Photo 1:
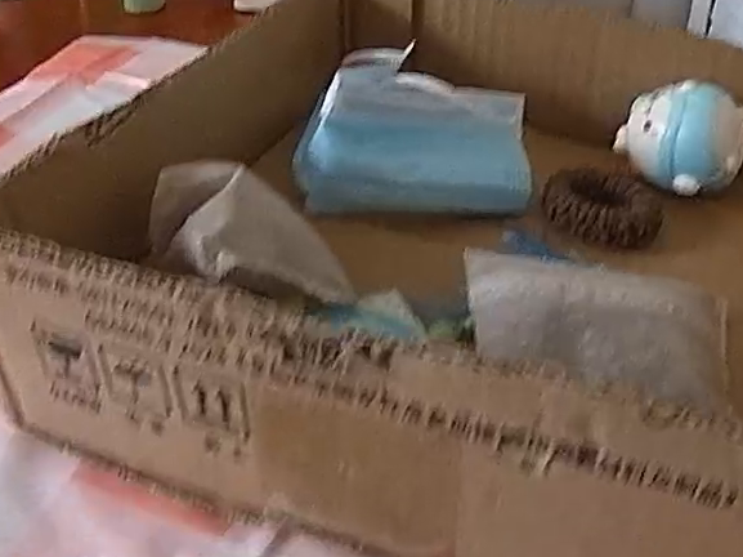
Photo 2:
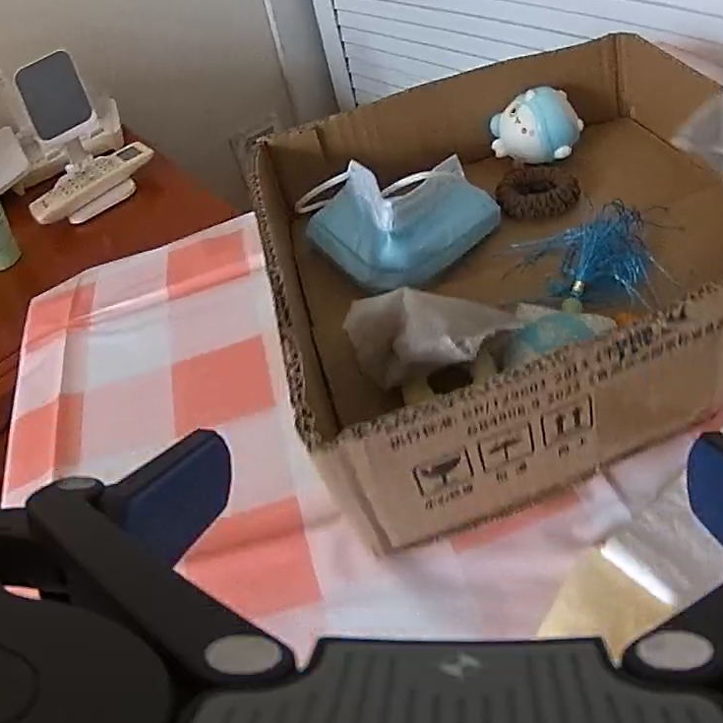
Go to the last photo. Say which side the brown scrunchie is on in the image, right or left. right
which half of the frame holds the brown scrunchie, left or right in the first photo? right
